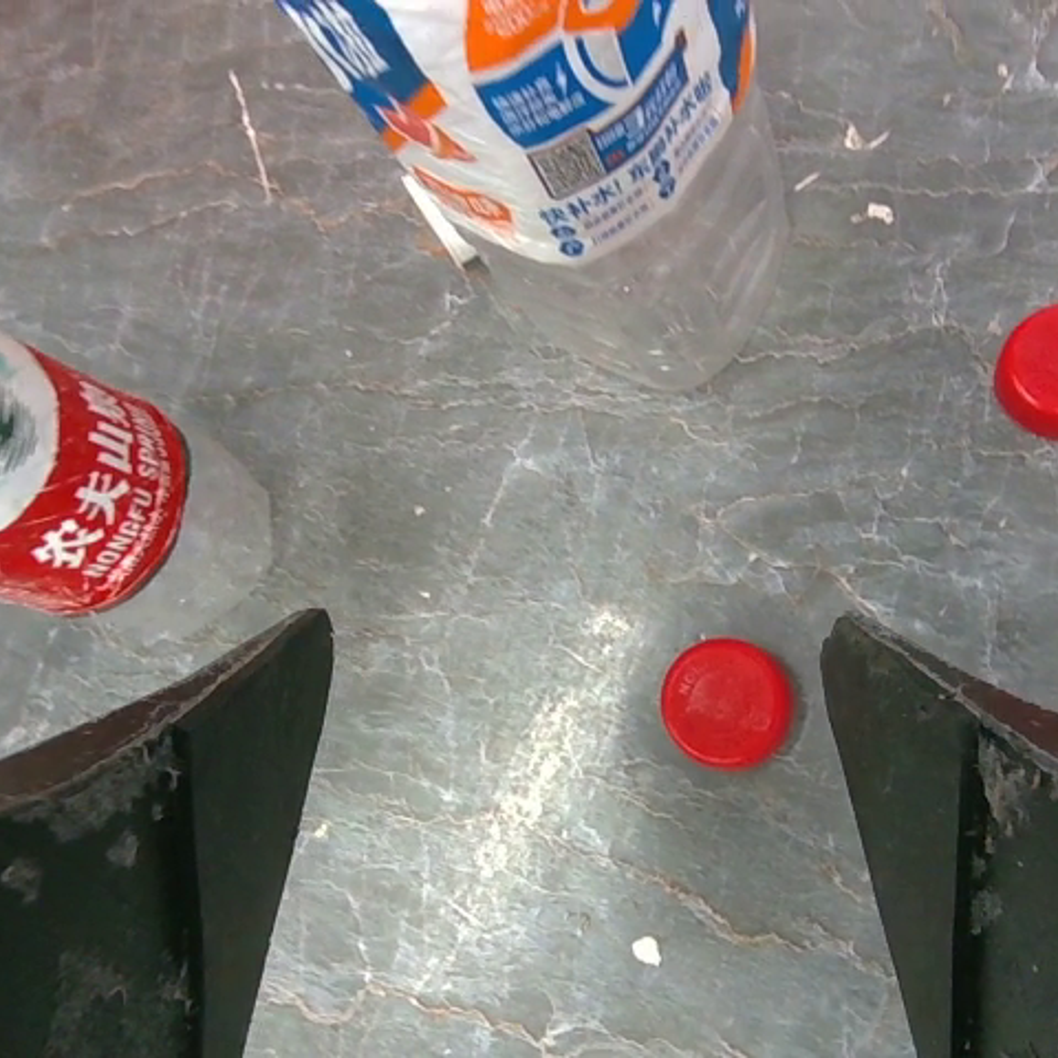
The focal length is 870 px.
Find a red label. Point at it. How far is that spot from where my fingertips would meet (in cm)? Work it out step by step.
Where the fingertips would meet: pixel (574, 634), depth ≈ 14.9 cm
Red label: pixel (98, 530), depth ≈ 20.6 cm
Forward = object depth − fingertip depth = 20.6 − 14.9 = 5.7 cm
Right of the fingertips ≈ -11.5 cm
Down from the fingertips ≈ -1.8 cm
Total distance = √(forward² + right² + down²) = √(5.7² + (-11.5)² + (-1.8)²) = 13.0 cm
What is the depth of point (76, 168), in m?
0.348
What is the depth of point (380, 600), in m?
0.257
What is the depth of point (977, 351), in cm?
21.9
